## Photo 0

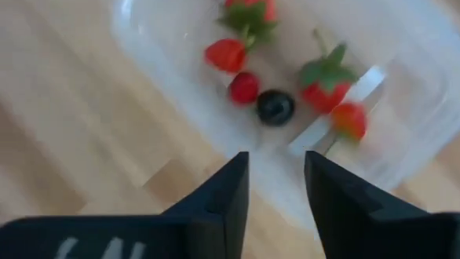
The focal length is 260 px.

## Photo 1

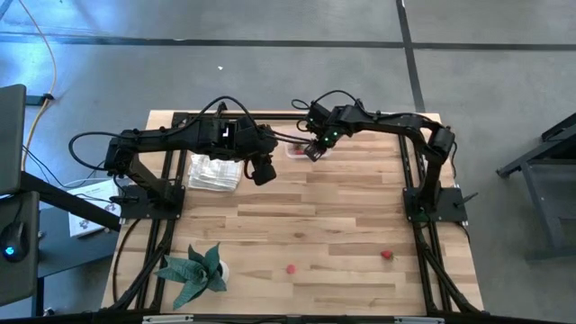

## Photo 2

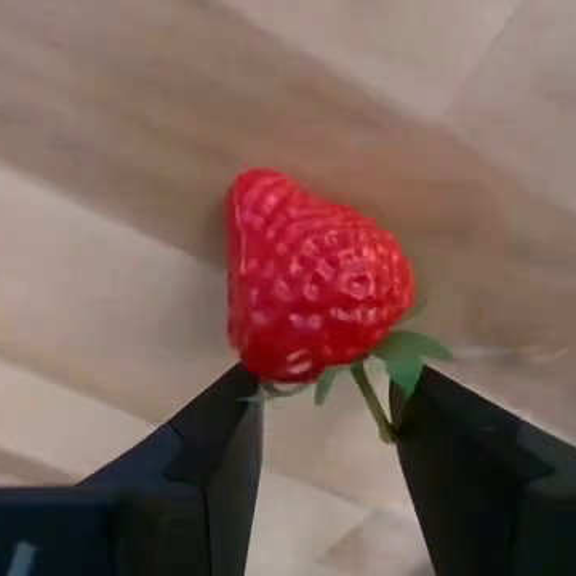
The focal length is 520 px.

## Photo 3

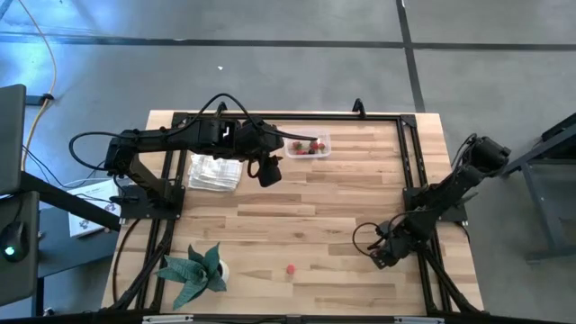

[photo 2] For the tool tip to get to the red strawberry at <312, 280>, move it 1 centimeter left, 3 centimeters up and 2 centimeters back.
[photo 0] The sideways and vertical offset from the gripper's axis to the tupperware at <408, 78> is 10 centimeters right and 2 centimeters up.
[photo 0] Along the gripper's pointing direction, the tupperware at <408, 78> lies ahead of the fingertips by 8 centimeters.
